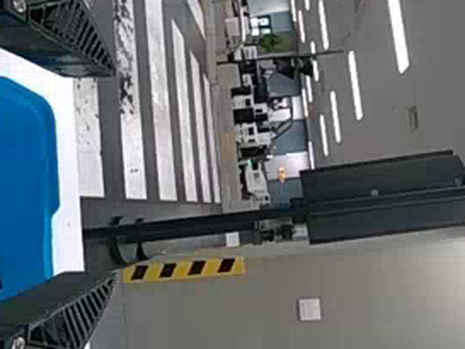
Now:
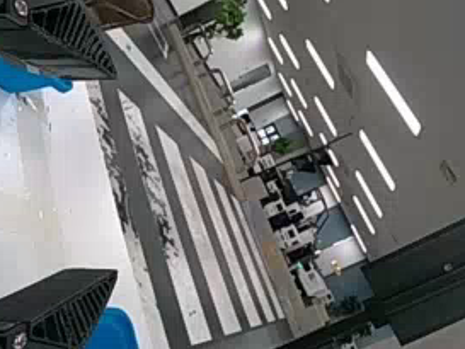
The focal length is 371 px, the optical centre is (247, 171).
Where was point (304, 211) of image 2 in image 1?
[269, 114]
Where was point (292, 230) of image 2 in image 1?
[252, 128]
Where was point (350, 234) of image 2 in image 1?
[305, 149]
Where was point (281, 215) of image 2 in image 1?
[247, 111]
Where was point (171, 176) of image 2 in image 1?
[146, 31]
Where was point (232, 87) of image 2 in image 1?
out of view
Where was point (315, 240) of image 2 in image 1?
[271, 145]
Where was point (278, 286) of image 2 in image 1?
[223, 175]
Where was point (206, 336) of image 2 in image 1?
[142, 194]
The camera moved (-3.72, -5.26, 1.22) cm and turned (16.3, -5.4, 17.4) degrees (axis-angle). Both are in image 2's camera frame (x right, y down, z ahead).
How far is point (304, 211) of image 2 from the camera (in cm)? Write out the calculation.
In image 1: (269, 114)
Lens distortion: small
Corrected for the turn = (269, 114) rotated by (-16.3, 5.4, -17.4) degrees = (302, 209)
Disparity in x = 302 - 304 = -2 px, too small to triangulate
Depth by eye: about 747.1 cm
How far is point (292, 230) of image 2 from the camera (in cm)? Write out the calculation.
In image 1: (252, 128)
Lens distortion: small
Corrected for the turn = (252, 128) rotated by (-16.3, 5.4, -17.4) degrees = (290, 228)
Disparity in x = 290 - 292 = -2 px, too small to triangulate
Depth by eye: about 752.6 cm
